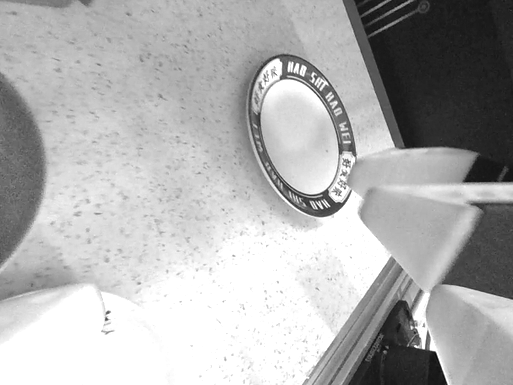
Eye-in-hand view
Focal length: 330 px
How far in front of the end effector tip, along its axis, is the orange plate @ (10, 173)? 0.090 m.
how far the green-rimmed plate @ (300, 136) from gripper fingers 0.301 m.
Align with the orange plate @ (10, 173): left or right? Left.
